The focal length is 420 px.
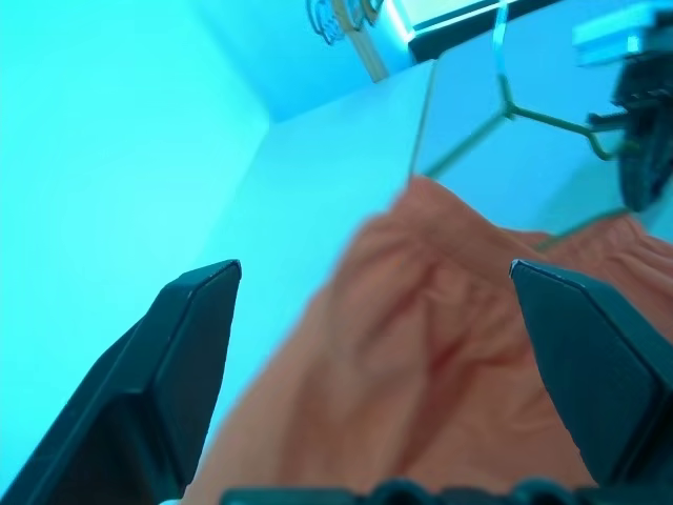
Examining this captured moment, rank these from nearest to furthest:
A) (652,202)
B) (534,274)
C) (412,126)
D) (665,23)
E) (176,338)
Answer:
1. (176,338)
2. (534,274)
3. (665,23)
4. (652,202)
5. (412,126)

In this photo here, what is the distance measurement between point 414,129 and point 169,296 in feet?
1.997

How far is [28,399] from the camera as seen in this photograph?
1.589 feet

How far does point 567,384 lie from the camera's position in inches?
3.24

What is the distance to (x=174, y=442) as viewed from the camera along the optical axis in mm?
66

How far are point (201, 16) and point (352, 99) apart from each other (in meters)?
0.342

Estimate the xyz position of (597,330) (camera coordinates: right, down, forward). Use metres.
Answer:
(0.047, 0.014, 0.073)

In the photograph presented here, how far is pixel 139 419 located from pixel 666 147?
0.362 meters

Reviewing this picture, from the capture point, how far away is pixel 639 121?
0.930ft

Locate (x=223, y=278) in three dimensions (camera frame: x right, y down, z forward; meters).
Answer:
(-0.025, 0.005, 0.092)

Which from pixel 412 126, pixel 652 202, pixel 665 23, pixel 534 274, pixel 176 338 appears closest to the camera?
pixel 176 338

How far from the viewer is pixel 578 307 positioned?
0.258ft

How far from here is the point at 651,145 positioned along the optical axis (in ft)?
0.943

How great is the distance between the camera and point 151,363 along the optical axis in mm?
63

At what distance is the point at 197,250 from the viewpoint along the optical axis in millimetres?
715

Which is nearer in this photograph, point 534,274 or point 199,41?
point 534,274

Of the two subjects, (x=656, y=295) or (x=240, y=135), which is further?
(x=240, y=135)

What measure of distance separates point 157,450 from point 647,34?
1.059ft

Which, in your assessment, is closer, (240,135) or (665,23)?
(665,23)

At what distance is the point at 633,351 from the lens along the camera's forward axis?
0.212ft

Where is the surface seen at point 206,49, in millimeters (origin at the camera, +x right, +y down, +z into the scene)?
(-254, -403, 809)

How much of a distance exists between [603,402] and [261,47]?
94.1 cm

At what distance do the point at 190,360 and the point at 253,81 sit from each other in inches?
36.60
